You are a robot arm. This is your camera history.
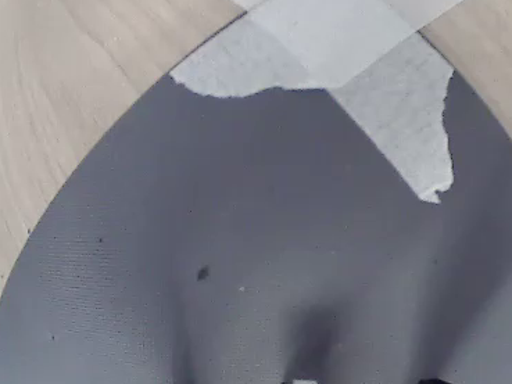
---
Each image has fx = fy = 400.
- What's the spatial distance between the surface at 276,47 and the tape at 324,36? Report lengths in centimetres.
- 1.2cm
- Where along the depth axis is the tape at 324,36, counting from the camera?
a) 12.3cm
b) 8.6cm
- b
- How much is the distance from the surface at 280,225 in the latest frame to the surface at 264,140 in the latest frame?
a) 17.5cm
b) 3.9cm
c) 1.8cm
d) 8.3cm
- c
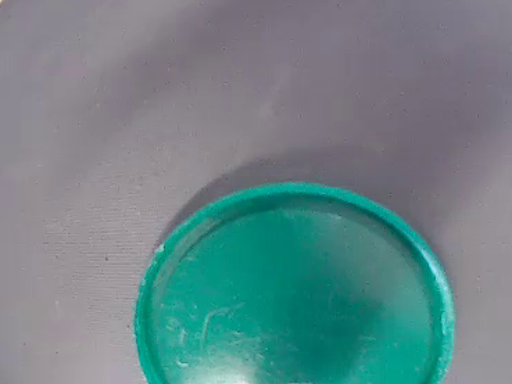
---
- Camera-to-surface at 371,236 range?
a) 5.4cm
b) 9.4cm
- b
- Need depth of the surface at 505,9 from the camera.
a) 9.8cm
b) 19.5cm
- a
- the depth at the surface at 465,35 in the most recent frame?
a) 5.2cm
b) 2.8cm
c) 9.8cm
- c
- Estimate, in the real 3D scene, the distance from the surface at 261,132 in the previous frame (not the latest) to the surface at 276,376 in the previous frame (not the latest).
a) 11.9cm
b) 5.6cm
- b
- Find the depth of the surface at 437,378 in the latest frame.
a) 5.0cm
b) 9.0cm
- b
